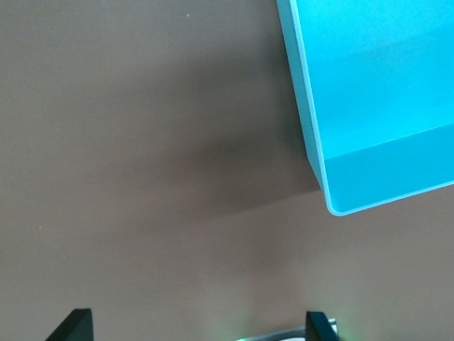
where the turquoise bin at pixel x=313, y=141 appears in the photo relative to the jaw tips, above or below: Above.
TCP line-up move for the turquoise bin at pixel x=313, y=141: Right by 89mm, then up by 83mm.
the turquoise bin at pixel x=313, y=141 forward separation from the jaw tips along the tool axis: 166mm.
